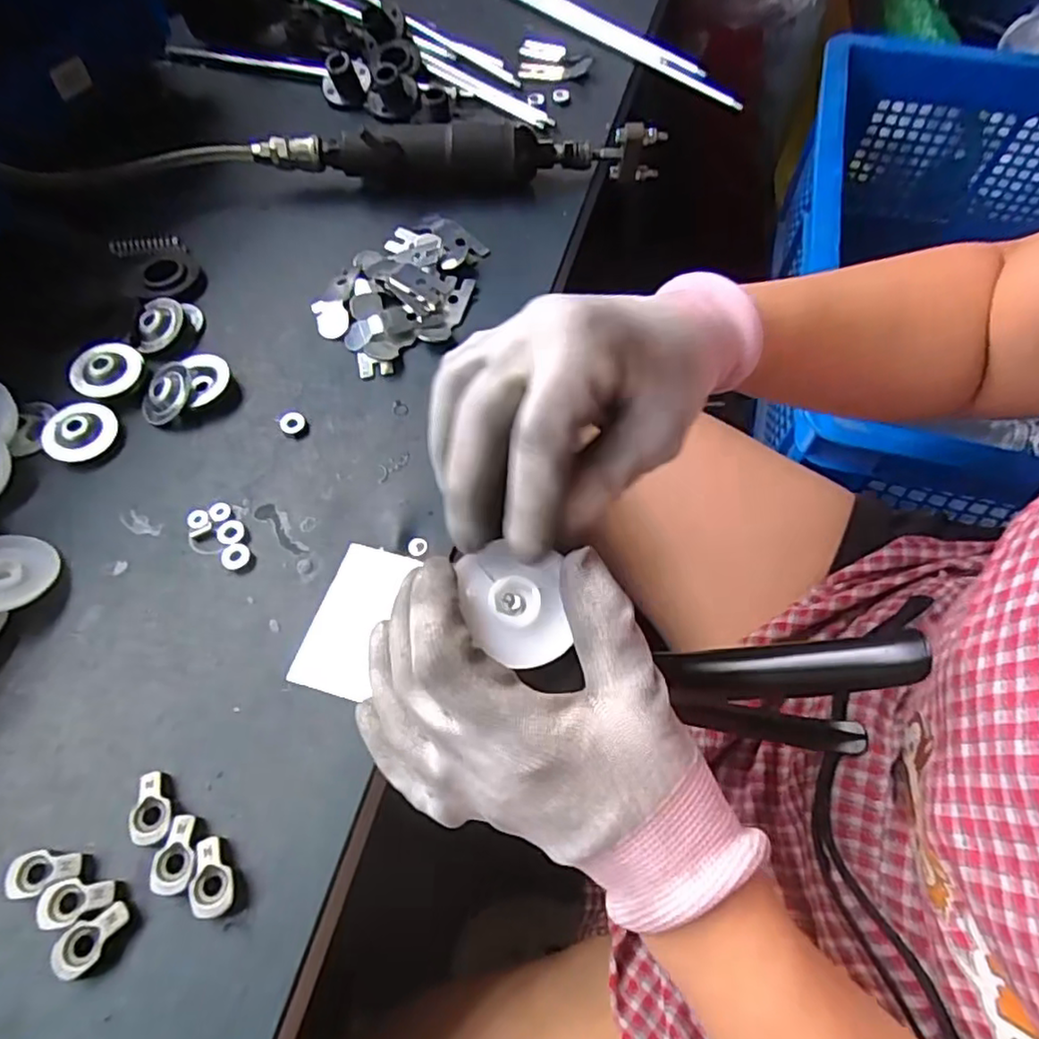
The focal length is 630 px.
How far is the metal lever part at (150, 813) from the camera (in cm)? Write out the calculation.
Edge pixels: (161, 772), (141, 846)
Real span ≈ 3.3 cm
Span in pixels = sqrt((161 - 141)^2 + (846 - 772)^2) = 77 px
Depth = focal length * real span / span in pixels = 630 * 3.3 / 77 = 27.0 cm
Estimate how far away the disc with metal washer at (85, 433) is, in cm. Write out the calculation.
Edge pixels: (40, 433), (120, 433)
Real span ≈ 4.6 cm
Span in pixels = 120 - 40 = 80 px
Depth = focal length * real span / span in pixels = 630 * 4.6 / 80 = 36.2 cm
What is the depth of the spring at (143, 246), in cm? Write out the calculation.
Edge pixels: (108, 250), (183, 242)
Real span ≈ 5.3 cm
Span in pixels = sqrt((183 - 108)^2 + (250 - 242)^2) = 75 px
Depth = focal length * real span / span in pixels = 630 * 5.3 / 75 = 44.5 cm
